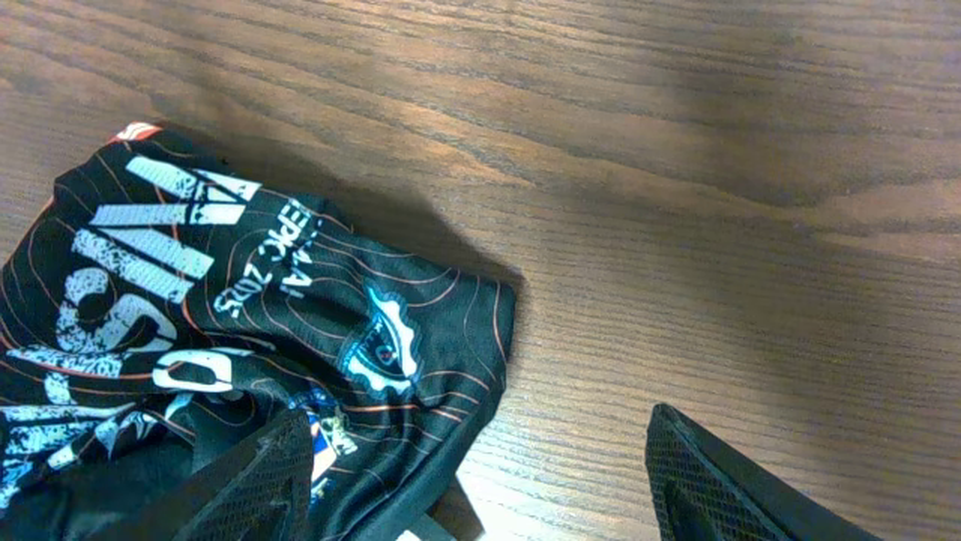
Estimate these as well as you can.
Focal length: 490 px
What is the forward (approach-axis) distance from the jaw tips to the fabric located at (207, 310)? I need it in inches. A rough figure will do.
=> The fabric located at (207, 310) is 4 inches ahead.
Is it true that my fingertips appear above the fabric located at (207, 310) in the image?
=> No.
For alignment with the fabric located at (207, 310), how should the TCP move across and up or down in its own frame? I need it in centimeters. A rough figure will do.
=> In the gripper's own frame, pointing the fingers straight at the fabric located at (207, 310) calls for a shift of 12 centimeters to the left and 3 centimeters down.
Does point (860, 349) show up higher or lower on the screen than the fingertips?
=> Point (860, 349) is higher in the shot.
